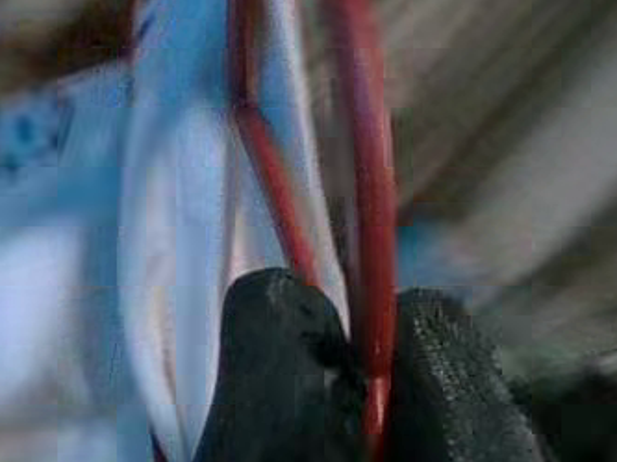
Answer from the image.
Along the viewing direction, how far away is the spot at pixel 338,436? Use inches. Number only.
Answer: 2.5
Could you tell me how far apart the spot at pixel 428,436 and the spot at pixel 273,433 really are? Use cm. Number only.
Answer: 1.3
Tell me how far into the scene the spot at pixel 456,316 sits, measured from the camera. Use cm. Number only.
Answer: 7.8
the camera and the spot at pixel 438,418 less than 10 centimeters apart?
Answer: Yes.
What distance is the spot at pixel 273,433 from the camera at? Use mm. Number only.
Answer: 63
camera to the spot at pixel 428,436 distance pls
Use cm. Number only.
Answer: 6.5
